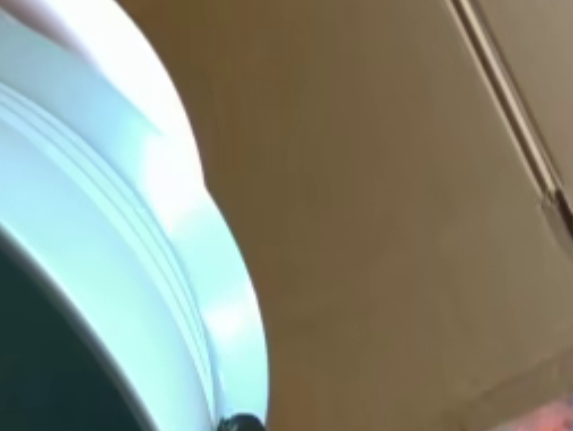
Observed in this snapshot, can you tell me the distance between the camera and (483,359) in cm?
83.7

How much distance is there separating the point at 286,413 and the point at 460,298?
0.233 m

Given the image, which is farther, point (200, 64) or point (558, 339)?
point (558, 339)

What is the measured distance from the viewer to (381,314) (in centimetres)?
82.2

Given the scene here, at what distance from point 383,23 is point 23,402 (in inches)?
27.28

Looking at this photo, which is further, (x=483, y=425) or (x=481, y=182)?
(x=483, y=425)

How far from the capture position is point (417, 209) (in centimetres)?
80.0

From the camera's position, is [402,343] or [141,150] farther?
[402,343]

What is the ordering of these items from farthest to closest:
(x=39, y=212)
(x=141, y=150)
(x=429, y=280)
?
(x=429, y=280), (x=141, y=150), (x=39, y=212)

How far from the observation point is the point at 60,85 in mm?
146

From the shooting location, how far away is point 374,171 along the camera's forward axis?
790 mm

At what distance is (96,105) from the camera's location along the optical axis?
15.0cm

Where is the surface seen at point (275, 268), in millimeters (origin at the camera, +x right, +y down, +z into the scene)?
(-14, 57, 809)

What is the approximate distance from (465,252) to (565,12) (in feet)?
0.872

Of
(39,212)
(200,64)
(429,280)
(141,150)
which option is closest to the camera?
(39,212)

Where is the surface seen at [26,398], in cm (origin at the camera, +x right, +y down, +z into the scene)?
(-4.4, 3.1, 12.1)

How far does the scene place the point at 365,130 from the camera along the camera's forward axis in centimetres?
78.1

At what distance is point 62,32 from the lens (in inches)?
8.04

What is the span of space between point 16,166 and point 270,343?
76.5 cm

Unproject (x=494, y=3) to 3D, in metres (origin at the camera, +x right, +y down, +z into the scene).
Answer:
(0.210, -0.216, 0.762)

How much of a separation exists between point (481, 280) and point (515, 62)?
0.231 m

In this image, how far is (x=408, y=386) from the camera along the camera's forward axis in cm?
84.1

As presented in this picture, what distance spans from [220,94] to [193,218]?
0.625 m
